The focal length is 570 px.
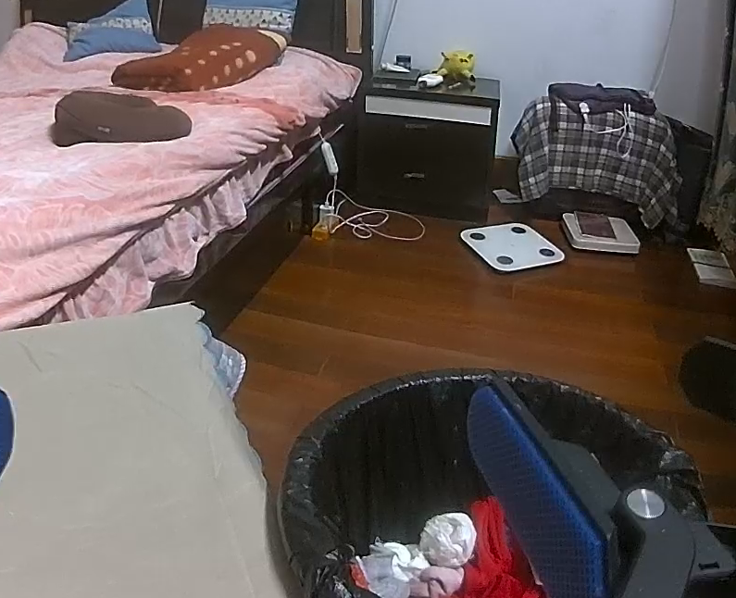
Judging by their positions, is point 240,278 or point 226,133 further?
point 240,278

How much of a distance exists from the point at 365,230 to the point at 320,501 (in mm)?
1582

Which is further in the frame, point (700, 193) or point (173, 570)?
point (700, 193)

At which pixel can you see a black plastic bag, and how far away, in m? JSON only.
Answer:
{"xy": [315, 482], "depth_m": 0.398}

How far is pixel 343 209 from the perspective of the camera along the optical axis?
2.038 meters

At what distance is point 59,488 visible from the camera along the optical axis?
382mm

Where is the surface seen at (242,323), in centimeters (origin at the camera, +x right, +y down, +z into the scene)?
(-32.2, 6.5, 144.0)

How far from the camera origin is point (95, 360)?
0.520 m

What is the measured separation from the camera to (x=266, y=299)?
1.542 meters

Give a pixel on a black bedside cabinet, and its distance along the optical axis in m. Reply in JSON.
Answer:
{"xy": [426, 149], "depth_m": 1.929}

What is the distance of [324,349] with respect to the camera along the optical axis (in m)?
1.376

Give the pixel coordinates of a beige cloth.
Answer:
(18, 473)

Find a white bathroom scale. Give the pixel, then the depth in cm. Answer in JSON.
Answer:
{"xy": [514, 246], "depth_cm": 185.9}

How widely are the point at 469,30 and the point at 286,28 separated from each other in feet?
2.359

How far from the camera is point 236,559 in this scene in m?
0.358

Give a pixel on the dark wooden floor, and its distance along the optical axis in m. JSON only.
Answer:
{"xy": [565, 316], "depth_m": 1.548}

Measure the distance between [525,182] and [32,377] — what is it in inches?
72.30

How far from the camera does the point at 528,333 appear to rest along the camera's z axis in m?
1.474

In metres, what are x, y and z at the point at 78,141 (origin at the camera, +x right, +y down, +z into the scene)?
(-0.646, -0.350, 1.121)

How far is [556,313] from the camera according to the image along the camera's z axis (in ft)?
5.093

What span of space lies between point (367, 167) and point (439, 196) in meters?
0.283

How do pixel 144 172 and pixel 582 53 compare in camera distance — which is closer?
pixel 144 172
